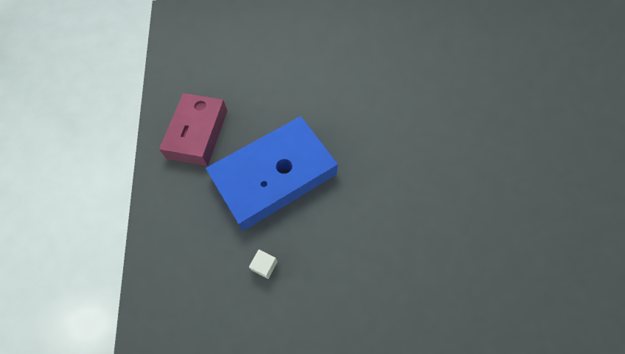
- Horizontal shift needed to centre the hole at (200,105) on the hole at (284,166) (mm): 194 mm
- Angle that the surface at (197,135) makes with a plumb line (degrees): 90°
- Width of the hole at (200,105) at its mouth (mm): 21 mm
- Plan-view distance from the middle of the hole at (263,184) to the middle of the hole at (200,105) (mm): 195 mm
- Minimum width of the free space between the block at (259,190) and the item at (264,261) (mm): 47 mm
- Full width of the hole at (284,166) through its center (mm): 27 mm
